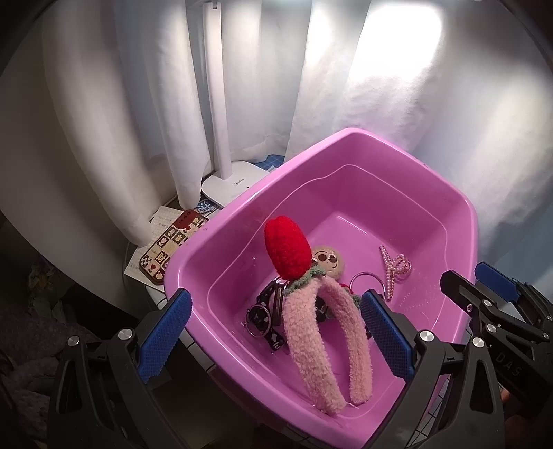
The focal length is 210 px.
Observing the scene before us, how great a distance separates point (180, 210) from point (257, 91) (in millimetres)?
295

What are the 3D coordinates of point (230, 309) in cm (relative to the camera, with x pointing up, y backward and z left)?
(-11.0, -27.5, 6.5)

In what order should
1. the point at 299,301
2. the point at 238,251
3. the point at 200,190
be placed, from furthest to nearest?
the point at 200,190 > the point at 238,251 > the point at 299,301

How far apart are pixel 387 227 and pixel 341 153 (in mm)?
170

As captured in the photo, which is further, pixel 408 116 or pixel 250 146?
pixel 250 146

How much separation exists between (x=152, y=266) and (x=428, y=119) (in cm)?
53.1

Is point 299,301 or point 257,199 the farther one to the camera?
point 257,199

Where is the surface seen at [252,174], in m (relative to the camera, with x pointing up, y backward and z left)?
(0.130, -0.473, 0.056)

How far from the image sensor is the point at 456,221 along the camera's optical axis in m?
0.240

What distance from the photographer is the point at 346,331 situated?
24.4 cm

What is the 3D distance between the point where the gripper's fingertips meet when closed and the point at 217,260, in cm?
9.0

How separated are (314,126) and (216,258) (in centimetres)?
32.1

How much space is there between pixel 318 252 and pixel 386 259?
148 mm

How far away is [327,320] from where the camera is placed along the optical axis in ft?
1.006

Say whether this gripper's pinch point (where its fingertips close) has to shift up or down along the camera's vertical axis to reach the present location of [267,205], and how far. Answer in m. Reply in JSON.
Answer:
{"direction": "up", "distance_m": 0.062}

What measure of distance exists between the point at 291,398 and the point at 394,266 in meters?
0.328

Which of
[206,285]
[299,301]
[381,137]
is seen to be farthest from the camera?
[381,137]

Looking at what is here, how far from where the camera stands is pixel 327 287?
225 millimetres

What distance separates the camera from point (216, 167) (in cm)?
44.9

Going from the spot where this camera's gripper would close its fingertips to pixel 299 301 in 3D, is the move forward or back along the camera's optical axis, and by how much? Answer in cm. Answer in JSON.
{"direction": "forward", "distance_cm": 4.1}

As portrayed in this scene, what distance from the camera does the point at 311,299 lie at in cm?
17.3

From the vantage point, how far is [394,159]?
28.6 centimetres

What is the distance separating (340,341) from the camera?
288 millimetres

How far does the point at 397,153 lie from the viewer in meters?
0.277

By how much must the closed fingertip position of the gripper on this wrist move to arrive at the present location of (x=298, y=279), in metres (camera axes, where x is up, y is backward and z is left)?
(-0.011, -0.060, -0.020)

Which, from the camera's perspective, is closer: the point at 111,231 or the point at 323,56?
the point at 323,56

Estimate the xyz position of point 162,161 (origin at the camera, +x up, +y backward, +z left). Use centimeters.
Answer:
(14.0, -37.0, 23.1)
